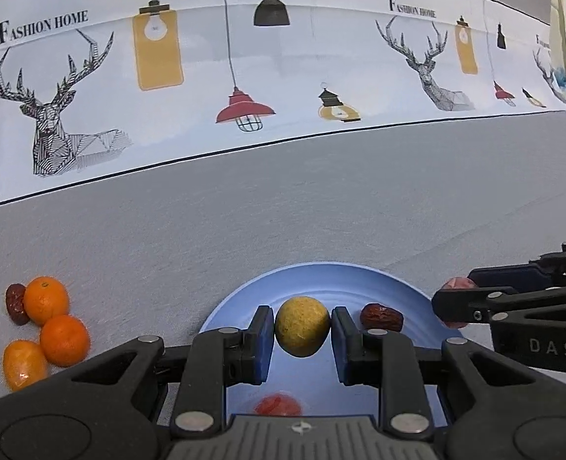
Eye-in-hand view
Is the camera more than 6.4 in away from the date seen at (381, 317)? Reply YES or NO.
YES
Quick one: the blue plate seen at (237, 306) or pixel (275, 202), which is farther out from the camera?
That's pixel (275, 202).
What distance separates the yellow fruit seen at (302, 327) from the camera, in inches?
5.6 in, roughly.
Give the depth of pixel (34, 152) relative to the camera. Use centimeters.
Depth: 35.6 cm.
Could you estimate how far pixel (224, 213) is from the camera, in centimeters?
That's 34.2 cm.
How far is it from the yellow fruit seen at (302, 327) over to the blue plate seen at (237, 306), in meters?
My estimate is 0.114 m.
